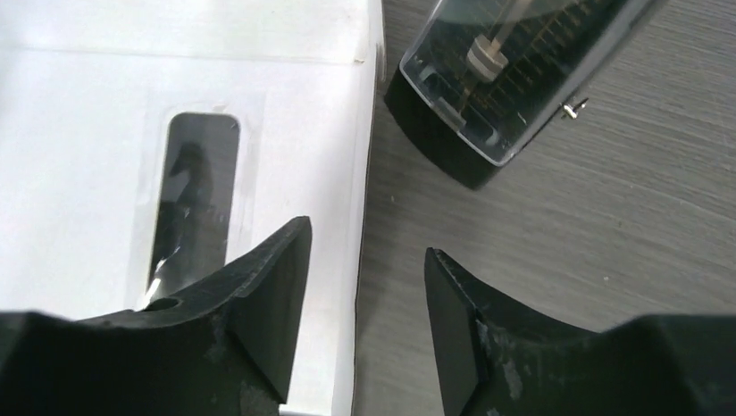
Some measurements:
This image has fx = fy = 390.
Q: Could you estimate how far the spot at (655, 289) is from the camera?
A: 10.1 in
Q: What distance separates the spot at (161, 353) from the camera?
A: 1.8 in
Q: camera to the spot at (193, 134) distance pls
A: 9.0 in
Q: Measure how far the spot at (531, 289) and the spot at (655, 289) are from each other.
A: 3.3 in
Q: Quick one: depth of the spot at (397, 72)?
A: 8.3 in
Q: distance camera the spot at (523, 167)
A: 10.4 in
